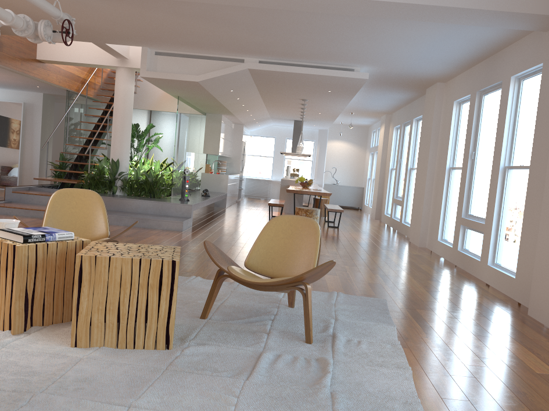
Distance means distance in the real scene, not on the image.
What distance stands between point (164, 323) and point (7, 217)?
5.76 m

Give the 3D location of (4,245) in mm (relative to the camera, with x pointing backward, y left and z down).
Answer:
(-2956, 1538, 227)

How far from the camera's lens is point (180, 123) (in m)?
10.0

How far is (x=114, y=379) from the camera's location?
8.08 feet

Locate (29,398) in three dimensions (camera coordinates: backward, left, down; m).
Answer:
(-2.18, 1.03, 0.82)

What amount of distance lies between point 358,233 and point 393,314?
563cm

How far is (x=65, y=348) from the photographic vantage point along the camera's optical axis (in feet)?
9.19

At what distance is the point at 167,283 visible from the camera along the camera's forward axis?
288 centimetres

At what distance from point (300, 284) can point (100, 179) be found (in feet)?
21.7

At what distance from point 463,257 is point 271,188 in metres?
11.4

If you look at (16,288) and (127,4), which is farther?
(127,4)

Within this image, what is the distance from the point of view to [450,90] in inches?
315

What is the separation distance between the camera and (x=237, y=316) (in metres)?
3.67

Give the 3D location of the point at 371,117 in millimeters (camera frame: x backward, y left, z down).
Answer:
(-14098, -2657, -2409)

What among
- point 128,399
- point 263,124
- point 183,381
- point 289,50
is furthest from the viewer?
point 263,124

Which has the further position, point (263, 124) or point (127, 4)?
point (263, 124)

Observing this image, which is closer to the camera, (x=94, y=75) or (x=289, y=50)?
(x=289, y=50)

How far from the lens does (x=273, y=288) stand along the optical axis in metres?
3.35

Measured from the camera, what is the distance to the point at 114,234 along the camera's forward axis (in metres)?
6.97

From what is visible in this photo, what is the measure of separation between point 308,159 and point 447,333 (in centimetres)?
1428

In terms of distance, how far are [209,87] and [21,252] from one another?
5.91 m

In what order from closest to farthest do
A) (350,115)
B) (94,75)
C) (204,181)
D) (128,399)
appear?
(128,399) → (94,75) → (204,181) → (350,115)

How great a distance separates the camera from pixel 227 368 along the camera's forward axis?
107 inches
